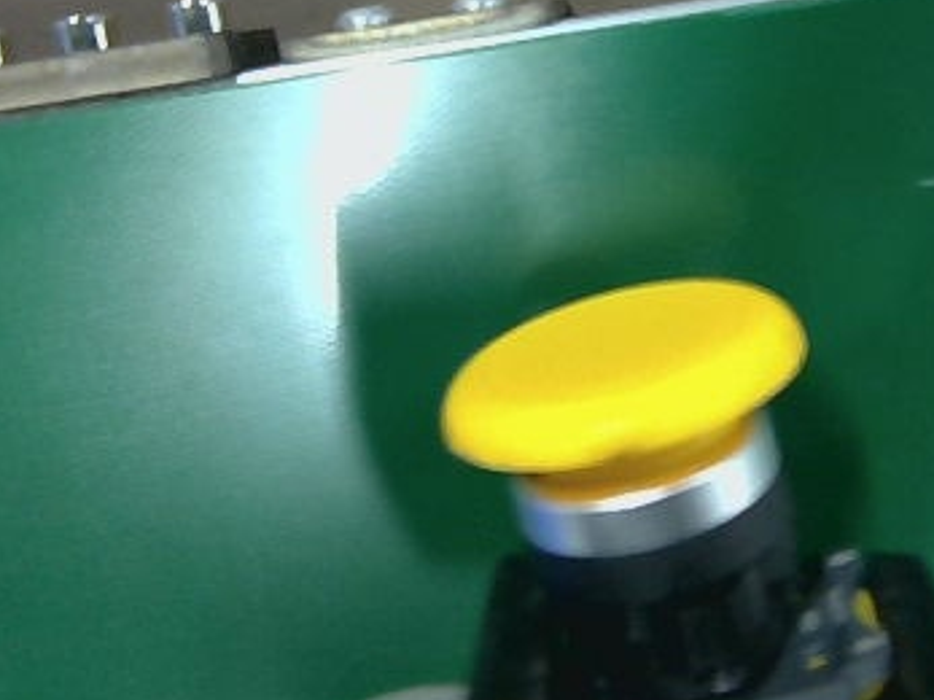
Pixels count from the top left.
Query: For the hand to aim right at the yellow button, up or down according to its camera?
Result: Up
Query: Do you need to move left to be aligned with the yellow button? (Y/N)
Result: Y
